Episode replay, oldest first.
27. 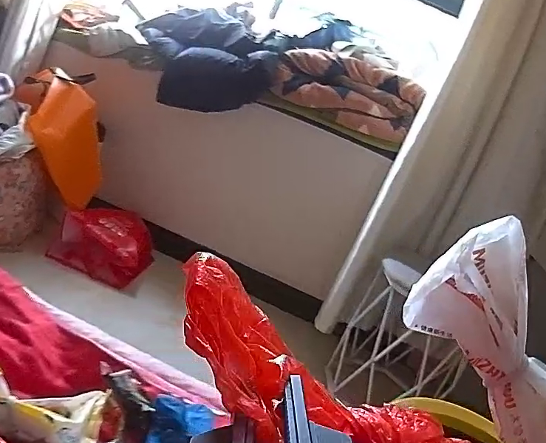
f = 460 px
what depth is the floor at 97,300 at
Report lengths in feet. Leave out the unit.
4.2

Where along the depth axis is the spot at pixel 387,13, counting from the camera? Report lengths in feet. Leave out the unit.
6.3

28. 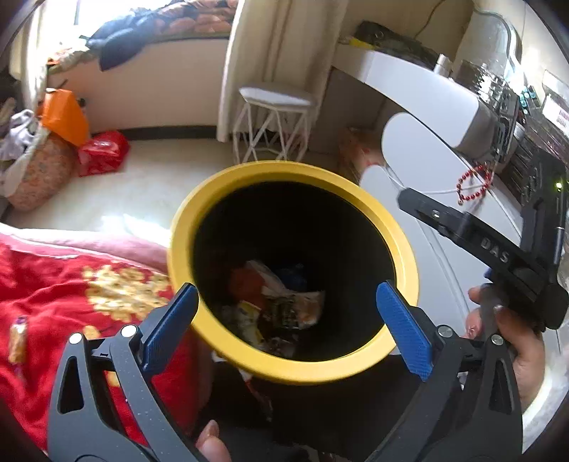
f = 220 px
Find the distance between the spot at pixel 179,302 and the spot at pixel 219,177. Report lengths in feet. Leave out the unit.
0.6

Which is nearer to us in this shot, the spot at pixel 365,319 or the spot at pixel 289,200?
spot at pixel 365,319

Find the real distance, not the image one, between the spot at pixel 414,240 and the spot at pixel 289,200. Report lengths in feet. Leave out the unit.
1.2

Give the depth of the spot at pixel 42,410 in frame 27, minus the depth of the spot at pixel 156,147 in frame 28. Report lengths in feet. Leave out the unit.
-2.9

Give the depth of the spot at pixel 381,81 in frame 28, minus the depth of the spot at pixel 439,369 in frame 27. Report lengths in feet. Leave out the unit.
-2.0

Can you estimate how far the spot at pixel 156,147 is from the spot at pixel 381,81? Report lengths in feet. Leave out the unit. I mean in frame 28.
4.1

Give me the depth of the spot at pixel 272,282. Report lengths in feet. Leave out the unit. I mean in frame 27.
5.3

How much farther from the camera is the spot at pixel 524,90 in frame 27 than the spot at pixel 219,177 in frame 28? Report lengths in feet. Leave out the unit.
3.0

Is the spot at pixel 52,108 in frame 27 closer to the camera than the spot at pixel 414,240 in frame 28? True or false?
False

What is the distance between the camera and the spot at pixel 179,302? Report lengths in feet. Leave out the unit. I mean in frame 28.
0.3

